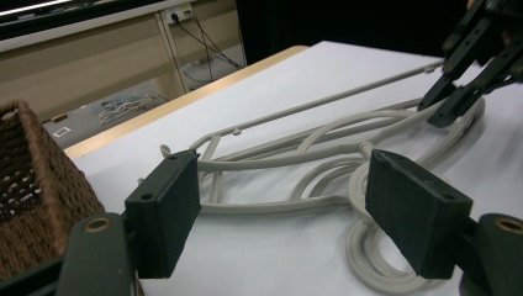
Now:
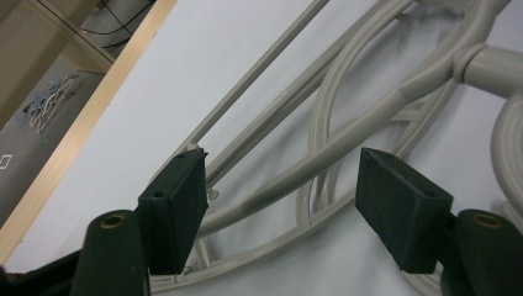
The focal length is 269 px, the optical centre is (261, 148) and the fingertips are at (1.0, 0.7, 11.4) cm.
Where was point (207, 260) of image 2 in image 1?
[214, 199]
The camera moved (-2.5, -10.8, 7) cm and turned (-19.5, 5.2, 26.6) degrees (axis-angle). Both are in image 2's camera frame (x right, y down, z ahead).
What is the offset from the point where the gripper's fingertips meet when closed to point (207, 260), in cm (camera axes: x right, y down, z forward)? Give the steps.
Match in image 1: (214, 199)
Lens distortion: small
Without the rotation = (214, 199) rotated by (19.5, -5.2, -26.6) degrees = (197, 131)
Shift in y = 131 - 260 = -129 px
Pixels from centre = 131 - 148 = -17 px
Depth = (focal length · move down - pixels from centre · move ahead) / shift = (269 · (-10.8) - (-17) · 7) / (-129) = (-2905.2 - (-119)) / (-129) = -2786.2 / (-129) = 21.6 cm
Right of the camera = (x - centre x) · depth / focal length = (207 - 261) · 21.6 / 269 = -4.3 cm
Down from the camera = (y - centre y) · depth / focal length = (260 - 148) · 21.6 / 269 = 9.0 cm
Offset = (right, down, depth) - fingertips = (-4.3, 9.0, 21.6) - (1.0, 0.7, 11.4) = (-5.3, 8.3, 10.2) cm
Between the fingers? no
